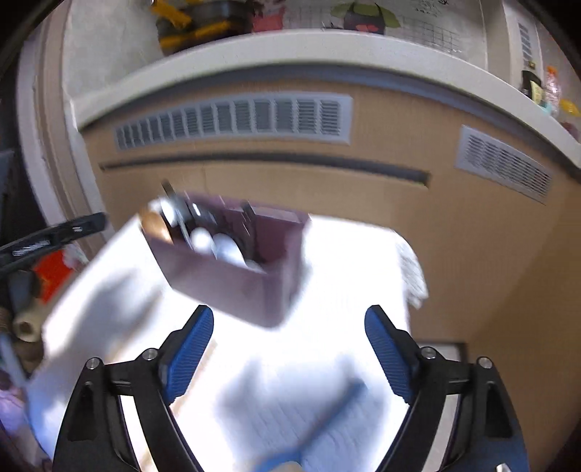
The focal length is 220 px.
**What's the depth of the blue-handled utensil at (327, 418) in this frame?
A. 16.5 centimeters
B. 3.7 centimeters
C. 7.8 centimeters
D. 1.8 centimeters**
A

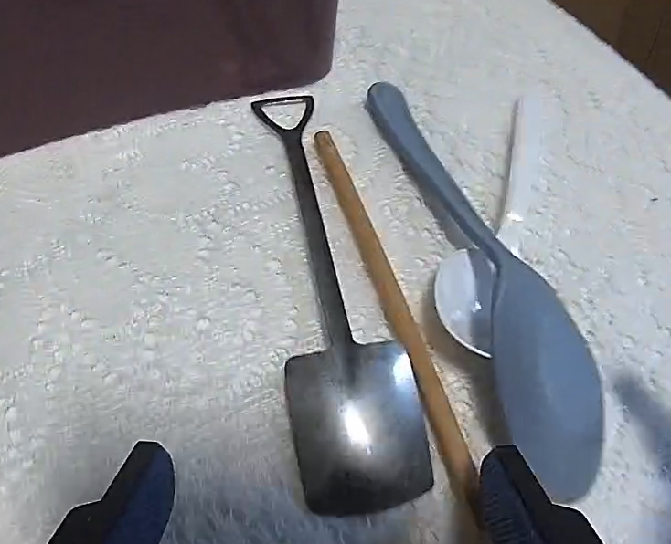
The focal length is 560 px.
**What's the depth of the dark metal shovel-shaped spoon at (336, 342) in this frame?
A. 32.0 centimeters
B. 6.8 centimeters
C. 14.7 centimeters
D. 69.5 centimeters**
C

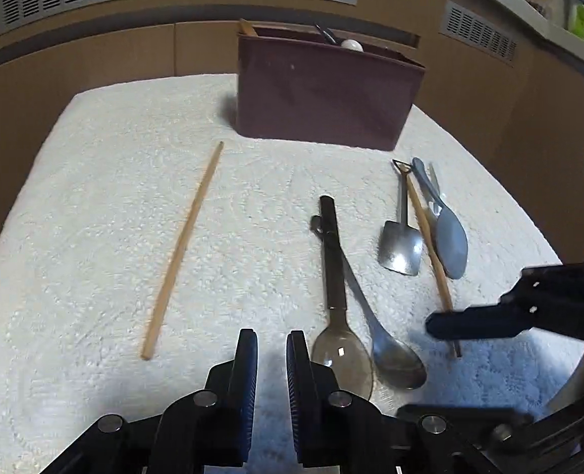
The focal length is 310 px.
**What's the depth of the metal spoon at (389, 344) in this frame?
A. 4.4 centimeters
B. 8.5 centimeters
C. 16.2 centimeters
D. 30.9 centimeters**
C

